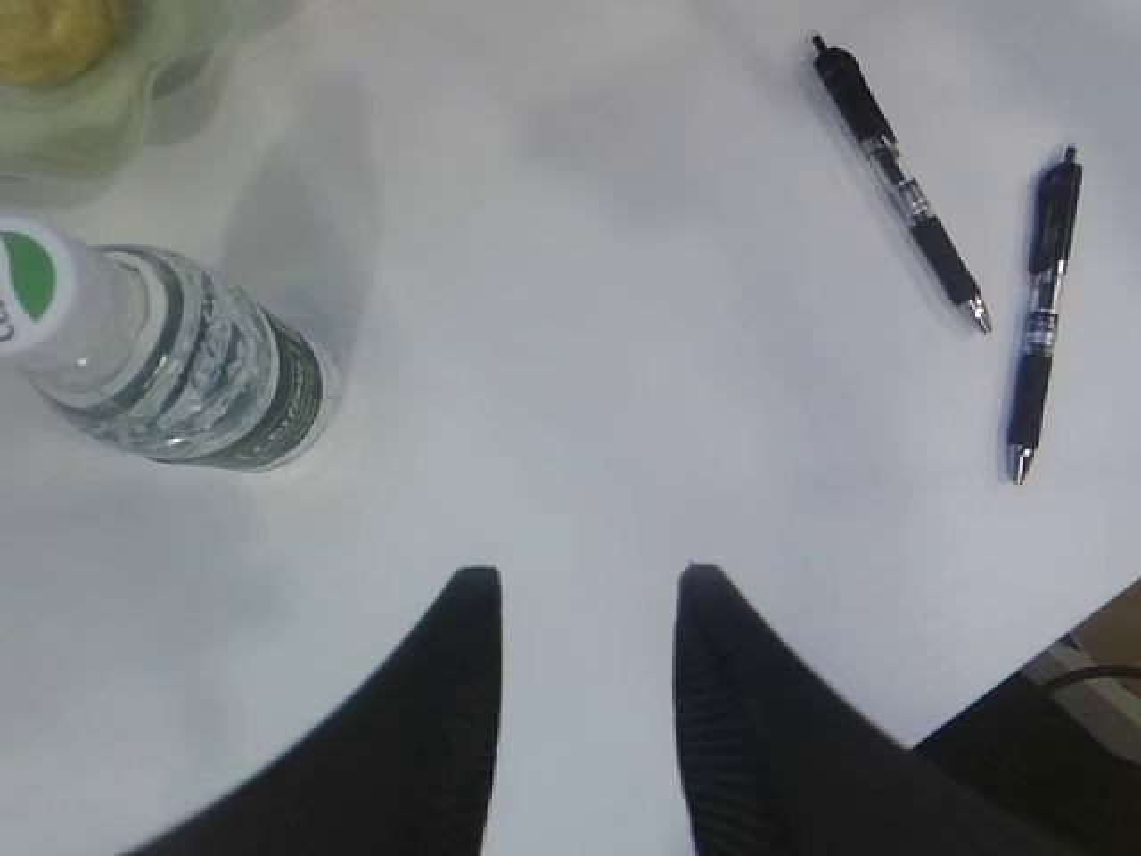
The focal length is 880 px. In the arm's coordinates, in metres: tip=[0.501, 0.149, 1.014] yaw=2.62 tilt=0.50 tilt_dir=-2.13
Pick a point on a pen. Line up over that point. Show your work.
Pen: at (838, 66)
Where the gripper would land: (567, 550)
Error right in the image ≈ 0.116 m
Error up in the image ≈ 0.207 m
Image right, in the arm's axes = (cos(yaw), sin(yaw)) = (cos(2.62), sin(2.62)) = (-0.867, 0.498)
Image up, in the arm's axes = (-sin(yaw), cos(yaw)) = (-0.498, -0.867)
Move = error right * image right + error up * image up = 0.116 * (-0.867, 0.498) + 0.207 * (-0.498, -0.867) = (-0.204, -0.122) m
Goal = tip + move = (0.501, 0.149) + (-0.204, -0.122) = (0.297, 0.027) m
Length of the move = sqrt((-0.204)^2 + (-0.122)^2) = 0.238 m
Already lined up (within 0.02 m)? 0.238 >= 0.02, so no
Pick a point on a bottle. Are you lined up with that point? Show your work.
Bottle: at (145, 348)
Where the gripper would land: (567, 550)
Error right in the image ≈ -0.111 m
Error up in the image ≈ 0.057 m
Image right, in the arm's axes = (cos(yaw), sin(yaw)) = (cos(2.62), sin(2.62)) = (-0.867, 0.498)
Image up, in the arm's axes = (-sin(yaw), cos(yaw)) = (-0.498, -0.867)
Move = error right * image right + error up * image up = -0.111 * (-0.867, 0.498) + 0.057 * (-0.498, -0.867) = (0.068, -0.105) m
Goal = tip + move = (0.501, 0.149) + (0.068, -0.105) = (0.569, 0.044) m
Length of the move = sqrt(0.068^2 + (-0.105)^2) = 0.125 m
Lined up (within 0.02 m)? 0.125 >= 0.02, so no
